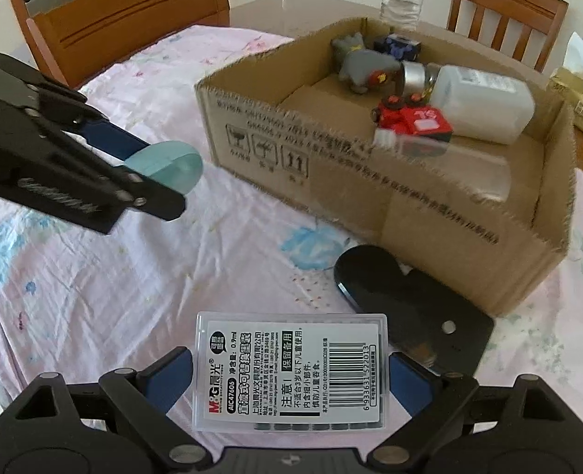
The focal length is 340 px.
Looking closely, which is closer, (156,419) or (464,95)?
(156,419)

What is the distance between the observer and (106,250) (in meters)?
0.229

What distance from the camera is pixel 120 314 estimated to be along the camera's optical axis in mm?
199

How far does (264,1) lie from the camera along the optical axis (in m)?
0.595

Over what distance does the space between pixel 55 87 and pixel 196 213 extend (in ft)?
0.449

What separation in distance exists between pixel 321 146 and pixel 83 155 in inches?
4.85

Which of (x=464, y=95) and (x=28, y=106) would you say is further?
(x=464, y=95)

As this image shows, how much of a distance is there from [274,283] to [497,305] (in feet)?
0.454

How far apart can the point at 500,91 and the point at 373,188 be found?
16.4 cm

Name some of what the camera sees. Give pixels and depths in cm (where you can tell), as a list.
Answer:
- clear plastic refill box [290, 371]
- cloth-covered counter [116, 281]: 21.4 cm

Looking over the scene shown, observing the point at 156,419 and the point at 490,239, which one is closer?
the point at 156,419

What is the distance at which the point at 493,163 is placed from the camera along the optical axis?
0.604 feet

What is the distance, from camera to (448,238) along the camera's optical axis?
0.172m

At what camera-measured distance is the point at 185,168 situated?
0.196m

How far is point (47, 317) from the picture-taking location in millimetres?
196

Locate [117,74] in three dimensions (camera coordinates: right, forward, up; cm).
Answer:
(-23.9, 40.0, 23.3)

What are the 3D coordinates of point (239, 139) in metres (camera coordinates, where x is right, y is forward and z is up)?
(-0.035, 0.229, 0.067)

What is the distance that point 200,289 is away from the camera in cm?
20.9
